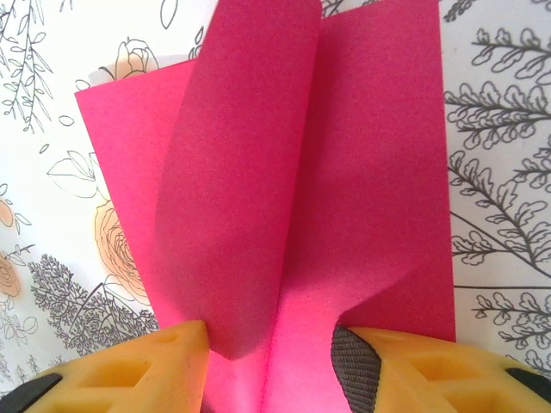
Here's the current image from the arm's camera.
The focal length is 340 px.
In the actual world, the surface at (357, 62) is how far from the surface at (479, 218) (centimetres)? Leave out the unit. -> 3.8
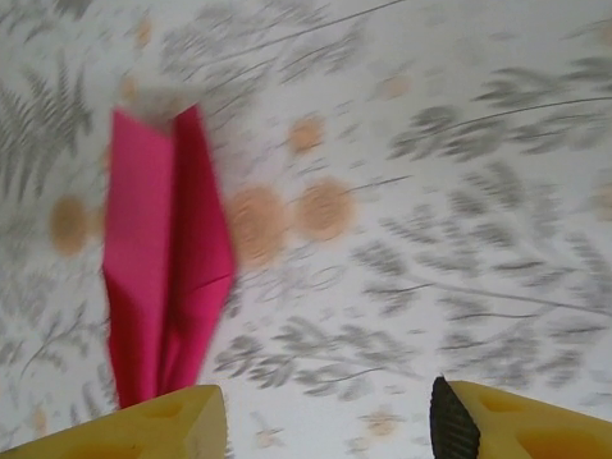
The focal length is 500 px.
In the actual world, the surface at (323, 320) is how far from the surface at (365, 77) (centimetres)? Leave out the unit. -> 11.3
